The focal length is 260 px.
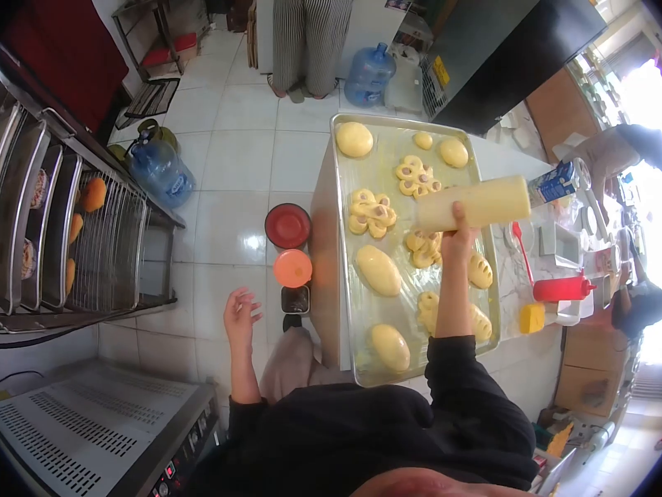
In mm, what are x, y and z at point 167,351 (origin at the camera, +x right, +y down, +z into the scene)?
(-869, 551, 1068)

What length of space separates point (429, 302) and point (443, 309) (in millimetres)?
106

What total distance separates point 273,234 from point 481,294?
0.88 meters

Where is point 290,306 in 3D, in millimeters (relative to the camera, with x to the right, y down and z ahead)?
(-187, 266, 1149)

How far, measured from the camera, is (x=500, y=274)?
1.859 ft

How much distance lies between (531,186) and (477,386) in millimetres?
653

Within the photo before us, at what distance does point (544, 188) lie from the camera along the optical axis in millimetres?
534

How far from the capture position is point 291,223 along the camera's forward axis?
3.757 feet

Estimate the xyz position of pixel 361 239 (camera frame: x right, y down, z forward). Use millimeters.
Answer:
(61, -18, 514)

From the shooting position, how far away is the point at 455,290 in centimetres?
38.4

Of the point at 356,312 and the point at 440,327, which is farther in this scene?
the point at 356,312

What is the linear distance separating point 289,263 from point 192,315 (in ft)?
2.09

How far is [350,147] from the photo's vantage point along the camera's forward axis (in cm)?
51.8

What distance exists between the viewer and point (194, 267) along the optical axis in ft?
3.87

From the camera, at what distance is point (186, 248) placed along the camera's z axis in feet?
3.84

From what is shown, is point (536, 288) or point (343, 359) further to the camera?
point (536, 288)

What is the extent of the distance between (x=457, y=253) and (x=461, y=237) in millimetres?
27

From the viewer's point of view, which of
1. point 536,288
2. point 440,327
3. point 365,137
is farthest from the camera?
point 536,288

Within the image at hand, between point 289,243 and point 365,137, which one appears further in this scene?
point 289,243

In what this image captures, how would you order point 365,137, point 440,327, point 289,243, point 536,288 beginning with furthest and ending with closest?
point 289,243 > point 536,288 > point 365,137 > point 440,327

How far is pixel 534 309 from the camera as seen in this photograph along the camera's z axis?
1.719ft

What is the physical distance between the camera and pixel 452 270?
1.260 ft

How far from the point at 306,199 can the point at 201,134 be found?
0.76m
